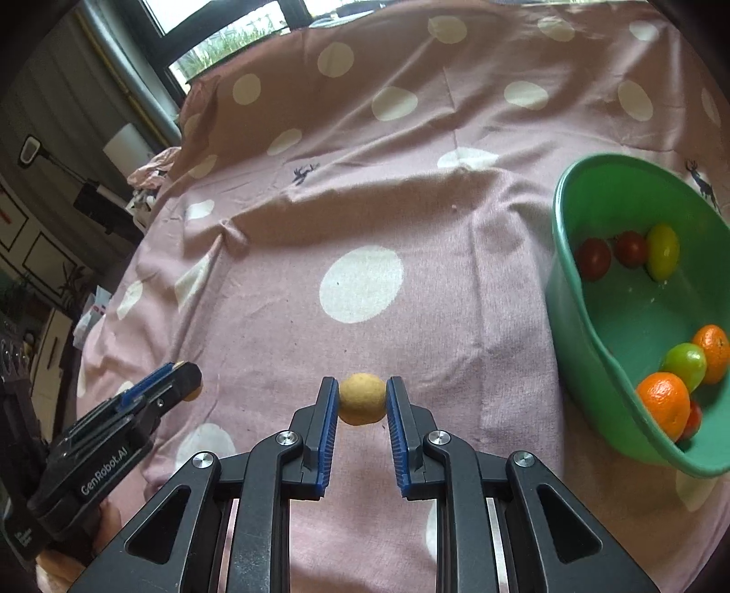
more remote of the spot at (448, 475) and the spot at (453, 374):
spot at (453, 374)
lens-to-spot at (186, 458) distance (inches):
7.0
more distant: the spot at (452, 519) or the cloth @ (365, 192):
cloth @ (365, 192)
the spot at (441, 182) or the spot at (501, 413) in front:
spot at (501, 413)
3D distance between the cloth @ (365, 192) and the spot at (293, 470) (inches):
8.7
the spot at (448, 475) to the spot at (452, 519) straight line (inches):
0.6
